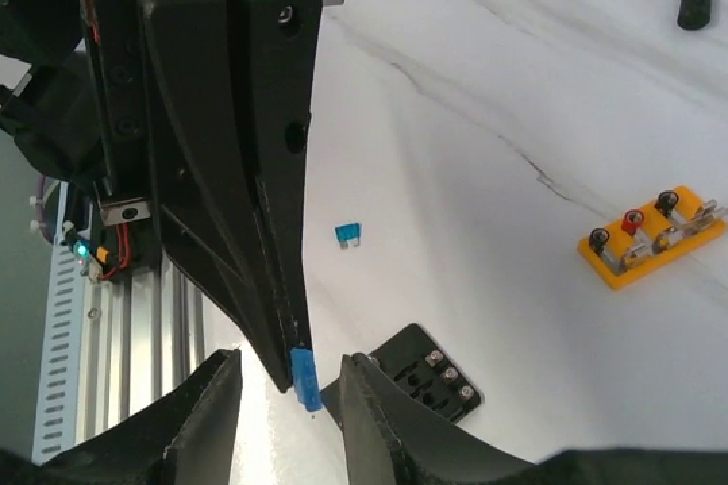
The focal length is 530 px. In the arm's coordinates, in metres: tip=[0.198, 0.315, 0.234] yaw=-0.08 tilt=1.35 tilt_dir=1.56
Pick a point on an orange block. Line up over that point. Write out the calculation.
Orange block: at (650, 238)
Spot straight below the gripper: (392, 474)
Offset right in the picture ~ 0.177 m
Offset up in the picture ~ 0.132 m
Picture right, in the arm's axes = (cos(yaw), sin(yaw)) = (cos(-0.08), sin(-0.08)) = (0.997, -0.080)
Picture up, in the arm's axes = (-sin(yaw), cos(yaw)) = (0.080, 0.997)
Move = offset right * picture right + offset up * picture up = 0.177 * (0.997, -0.080) + 0.132 * (0.080, 0.997) = (0.187, 0.117) m
Goal = tip + move = (0.198, 0.315) + (0.187, 0.117) = (0.385, 0.432) m
Length of the move = sqrt(0.187**2 + 0.117**2) = 0.221 m
Lined up before the move (within 0.02 m)? 0.221 >= 0.02, so no
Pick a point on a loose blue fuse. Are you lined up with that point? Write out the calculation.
Loose blue fuse: at (349, 235)
Spot straight below the gripper: (392, 474)
Offset right in the picture ~ -0.019 m
Offset up in the picture ~ 0.180 m
Picture right, in the arm's axes = (cos(yaw), sin(yaw)) = (cos(-0.08), sin(-0.08)) = (0.997, -0.080)
Picture up, in the arm's axes = (-sin(yaw), cos(yaw)) = (0.080, 0.997)
Move = offset right * picture right + offset up * picture up = -0.019 * (0.997, -0.080) + 0.180 * (0.080, 0.997) = (-0.005, 0.181) m
Goal = tip + move = (0.198, 0.315) + (-0.005, 0.181) = (0.193, 0.496) m
Length of the move = sqrt((-0.005)**2 + 0.181**2) = 0.181 m
Lined up (within 0.02 m)? 0.181 >= 0.02, so no
